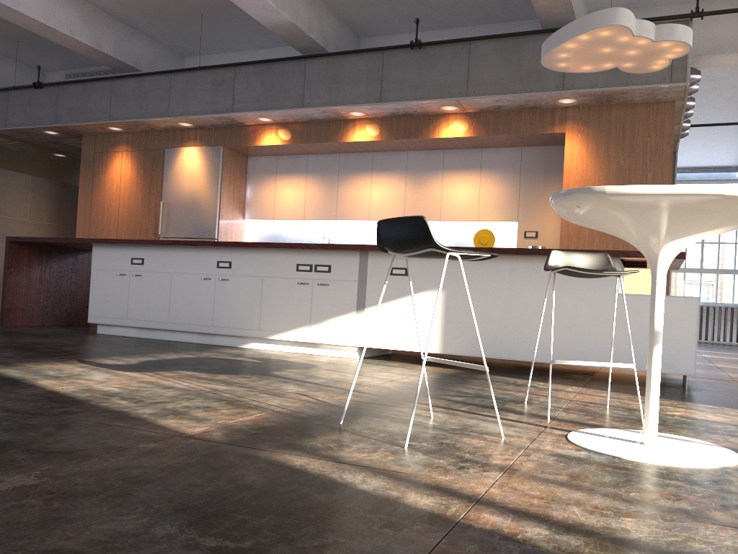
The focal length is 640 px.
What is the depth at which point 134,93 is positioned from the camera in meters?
8.52

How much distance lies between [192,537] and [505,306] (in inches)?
152

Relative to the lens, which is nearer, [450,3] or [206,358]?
[206,358]

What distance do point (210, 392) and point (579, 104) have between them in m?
5.24

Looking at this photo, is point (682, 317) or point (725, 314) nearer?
point (682, 317)

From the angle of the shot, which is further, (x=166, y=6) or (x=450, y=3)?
(x=166, y=6)

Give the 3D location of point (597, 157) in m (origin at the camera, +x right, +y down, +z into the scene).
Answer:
(2.13, -1.41, 6.76)

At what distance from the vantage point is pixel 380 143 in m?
7.89

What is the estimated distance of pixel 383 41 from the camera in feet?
27.4

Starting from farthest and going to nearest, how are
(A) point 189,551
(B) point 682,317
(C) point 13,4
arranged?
(C) point 13,4
(B) point 682,317
(A) point 189,551

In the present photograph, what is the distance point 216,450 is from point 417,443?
27.8 inches

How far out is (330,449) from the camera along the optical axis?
7.02 ft

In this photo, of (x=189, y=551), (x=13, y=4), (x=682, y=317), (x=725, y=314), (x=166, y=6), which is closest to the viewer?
(x=189, y=551)

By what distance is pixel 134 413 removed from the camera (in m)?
2.54

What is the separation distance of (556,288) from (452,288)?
2.65 ft

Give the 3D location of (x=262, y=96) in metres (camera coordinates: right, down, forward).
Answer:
(-1.63, -2.37, 7.77)

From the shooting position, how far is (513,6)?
7350 millimetres

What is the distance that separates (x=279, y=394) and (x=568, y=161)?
4789mm

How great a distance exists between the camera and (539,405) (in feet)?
11.2

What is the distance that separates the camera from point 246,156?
29.6 feet

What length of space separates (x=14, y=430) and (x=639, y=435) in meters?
2.37

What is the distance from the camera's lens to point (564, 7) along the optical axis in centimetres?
624

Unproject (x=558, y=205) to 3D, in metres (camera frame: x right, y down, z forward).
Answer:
(0.61, -0.32, 2.42)
